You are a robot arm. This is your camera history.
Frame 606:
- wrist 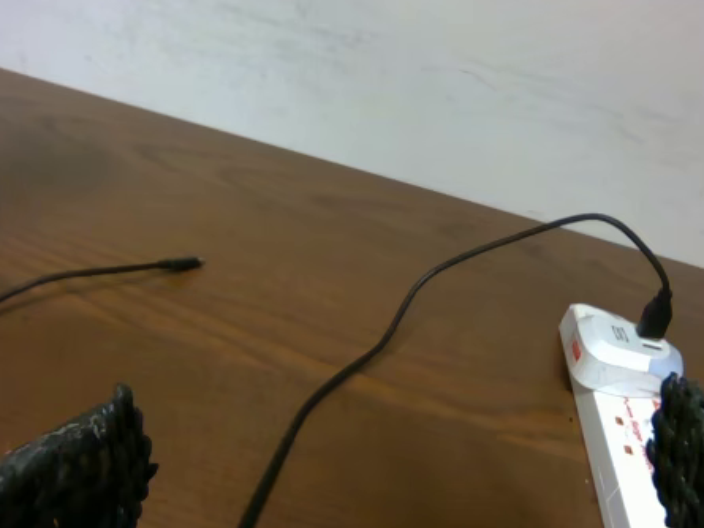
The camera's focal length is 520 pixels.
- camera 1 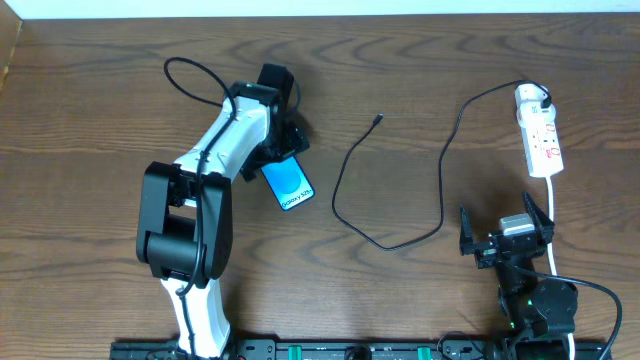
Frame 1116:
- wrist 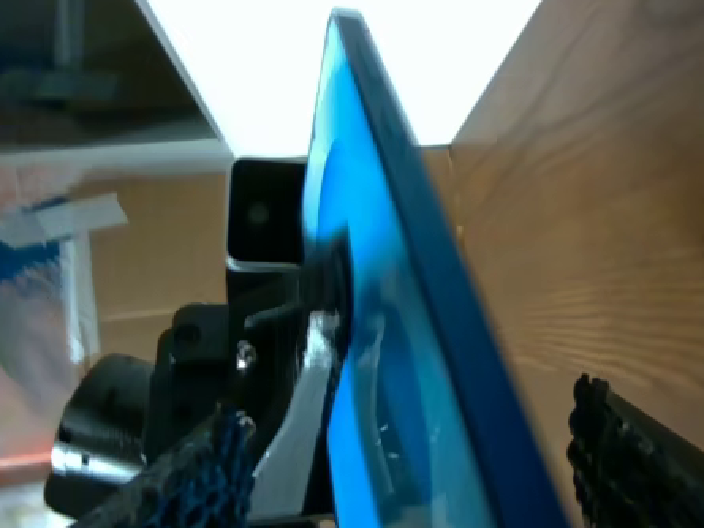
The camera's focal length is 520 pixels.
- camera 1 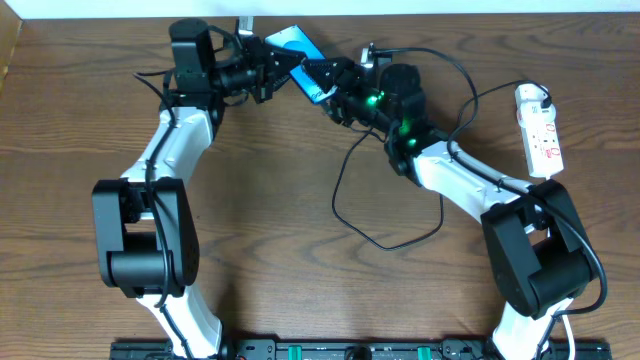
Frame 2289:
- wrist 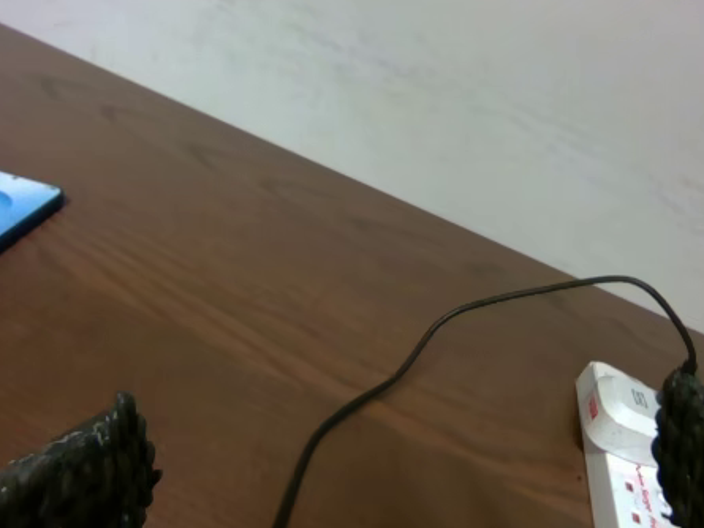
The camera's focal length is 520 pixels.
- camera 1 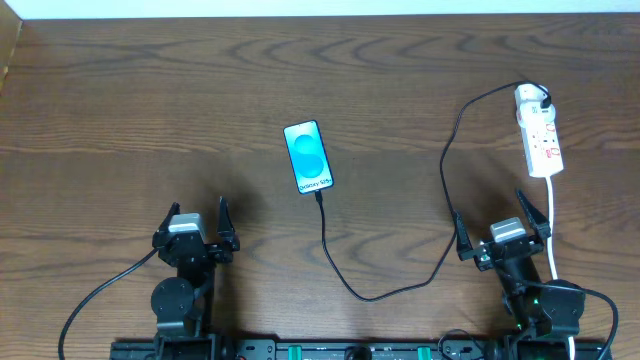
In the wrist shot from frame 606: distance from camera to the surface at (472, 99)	55 cm
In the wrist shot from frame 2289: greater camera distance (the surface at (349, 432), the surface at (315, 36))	the surface at (315, 36)
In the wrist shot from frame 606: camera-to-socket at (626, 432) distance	31 cm
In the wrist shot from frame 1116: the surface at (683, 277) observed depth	31 cm
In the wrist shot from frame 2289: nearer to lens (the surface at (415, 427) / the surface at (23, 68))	the surface at (415, 427)
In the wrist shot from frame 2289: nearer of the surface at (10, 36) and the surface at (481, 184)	the surface at (481, 184)
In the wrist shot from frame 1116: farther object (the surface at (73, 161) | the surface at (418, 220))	the surface at (73, 161)
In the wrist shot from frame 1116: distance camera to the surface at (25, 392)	82 cm
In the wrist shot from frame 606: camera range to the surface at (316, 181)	57 cm
